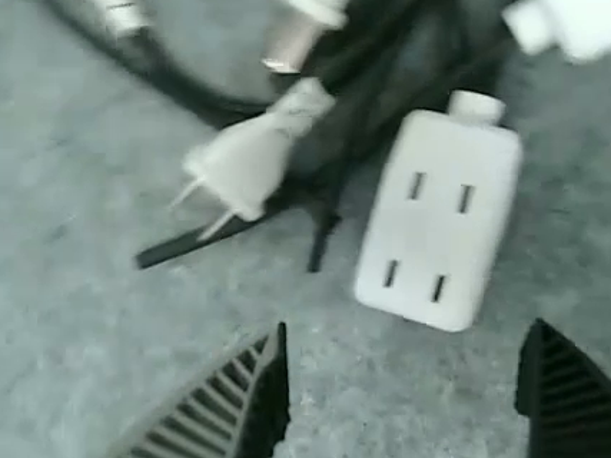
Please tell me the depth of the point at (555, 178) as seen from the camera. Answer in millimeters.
about 160 millimeters

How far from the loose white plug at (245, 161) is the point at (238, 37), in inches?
about 1.8 inches

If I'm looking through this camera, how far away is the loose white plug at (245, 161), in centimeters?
about 17.1 centimeters

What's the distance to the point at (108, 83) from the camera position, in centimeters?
about 21.6 centimeters

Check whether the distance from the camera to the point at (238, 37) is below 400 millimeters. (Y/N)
Y

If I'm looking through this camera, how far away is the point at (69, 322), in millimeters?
about 228 millimeters

